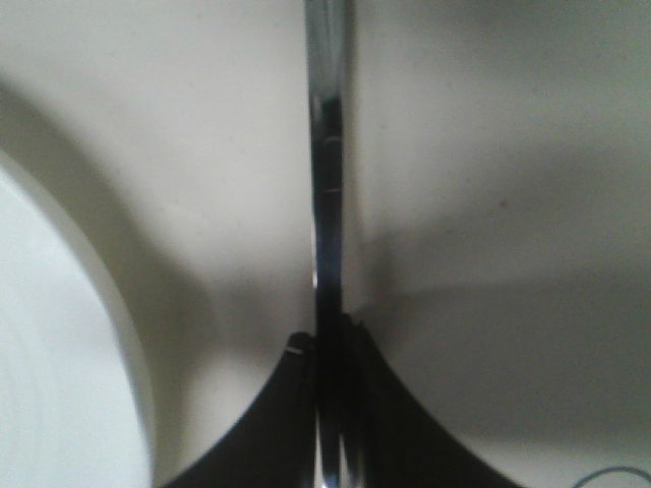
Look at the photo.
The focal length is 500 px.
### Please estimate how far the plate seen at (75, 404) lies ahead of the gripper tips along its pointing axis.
0.8 centimeters

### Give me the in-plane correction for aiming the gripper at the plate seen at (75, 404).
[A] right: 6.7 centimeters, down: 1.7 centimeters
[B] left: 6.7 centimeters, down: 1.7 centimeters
B

